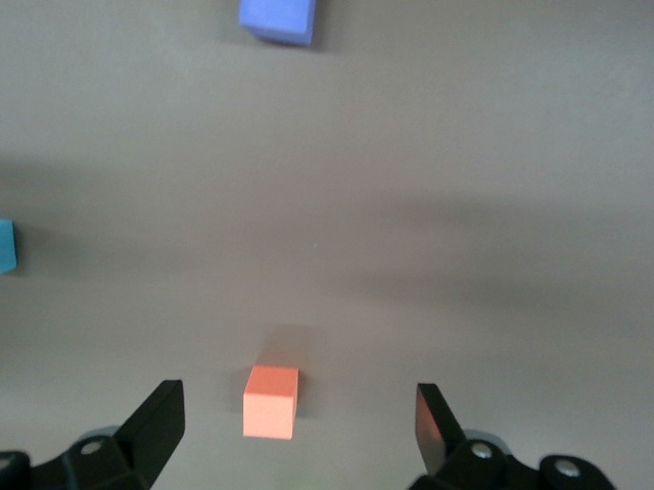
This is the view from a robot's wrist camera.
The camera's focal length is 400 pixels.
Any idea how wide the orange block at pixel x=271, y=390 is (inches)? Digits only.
2.5
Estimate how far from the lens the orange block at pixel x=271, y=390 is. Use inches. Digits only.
19.1
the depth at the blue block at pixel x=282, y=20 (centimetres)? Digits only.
34.2
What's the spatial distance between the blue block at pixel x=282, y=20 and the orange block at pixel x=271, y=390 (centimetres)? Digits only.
40.2
